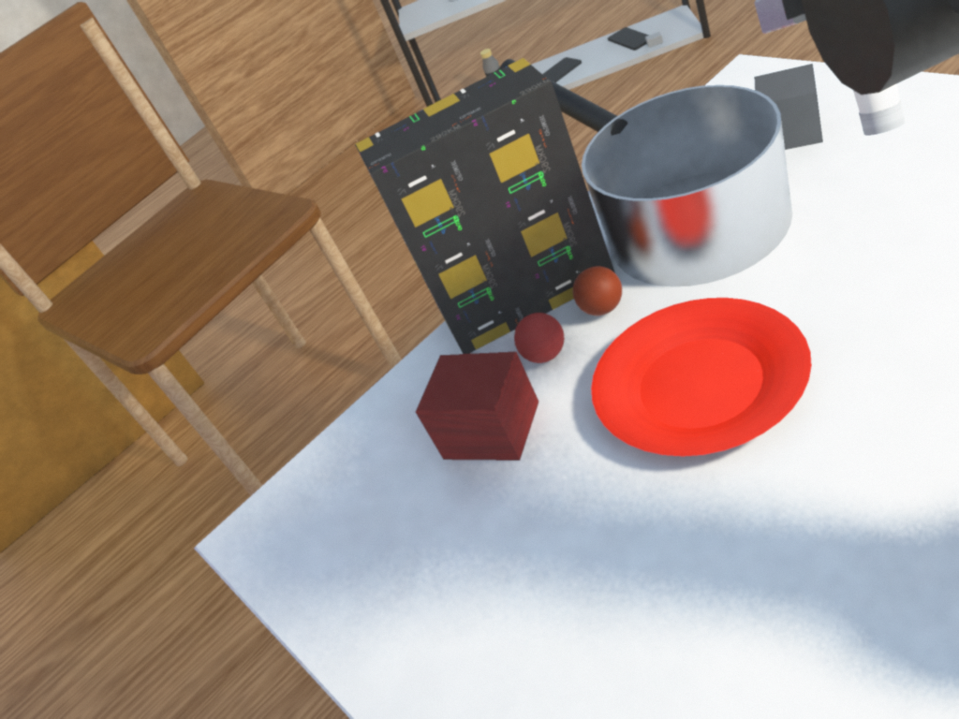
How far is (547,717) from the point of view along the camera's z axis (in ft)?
1.809

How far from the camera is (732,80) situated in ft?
3.283

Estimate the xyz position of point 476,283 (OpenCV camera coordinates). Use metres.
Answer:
(-0.003, -0.066, 0.783)

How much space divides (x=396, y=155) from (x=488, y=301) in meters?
0.160

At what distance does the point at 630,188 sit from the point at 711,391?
274 millimetres

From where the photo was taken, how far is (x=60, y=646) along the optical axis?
1710 millimetres

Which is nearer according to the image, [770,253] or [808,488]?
[808,488]

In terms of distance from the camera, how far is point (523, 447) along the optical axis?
71.4 centimetres

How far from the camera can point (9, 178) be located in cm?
159.8

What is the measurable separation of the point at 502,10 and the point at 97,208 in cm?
190.5

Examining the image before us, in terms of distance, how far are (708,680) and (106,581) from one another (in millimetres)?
1553

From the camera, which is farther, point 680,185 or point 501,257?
point 680,185

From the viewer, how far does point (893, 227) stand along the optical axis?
29.41 inches

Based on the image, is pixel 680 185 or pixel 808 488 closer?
pixel 808 488

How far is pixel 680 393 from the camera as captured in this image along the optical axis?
69.4cm

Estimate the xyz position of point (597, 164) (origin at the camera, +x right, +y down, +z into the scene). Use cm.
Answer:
(10.9, -17.9, 83.5)

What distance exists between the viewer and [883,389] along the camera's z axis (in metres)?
0.635
